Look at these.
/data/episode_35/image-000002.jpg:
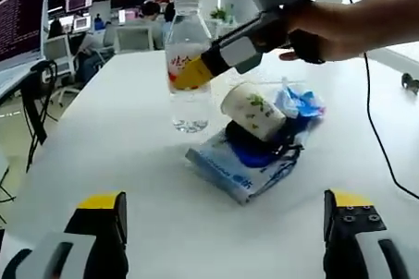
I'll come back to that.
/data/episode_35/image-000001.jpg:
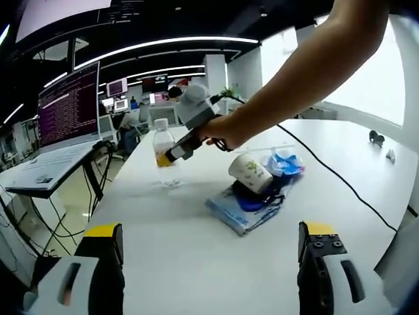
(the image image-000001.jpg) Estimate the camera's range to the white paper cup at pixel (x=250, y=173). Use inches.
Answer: The white paper cup at pixel (x=250, y=173) sits about 12.4 inches away.
